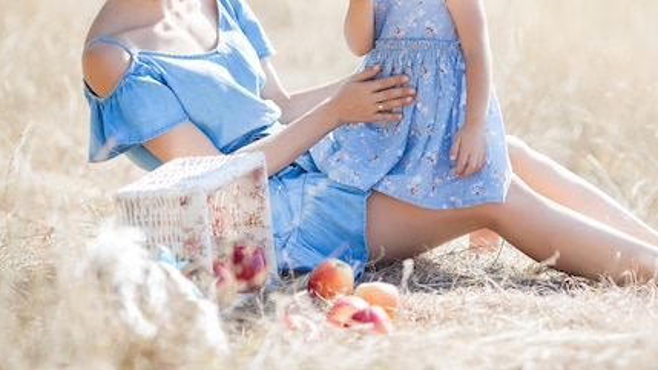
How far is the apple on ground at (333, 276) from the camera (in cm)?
296.5
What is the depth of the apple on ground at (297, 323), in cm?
262.7
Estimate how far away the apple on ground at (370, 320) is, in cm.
265.0
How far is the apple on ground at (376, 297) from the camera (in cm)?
283.2
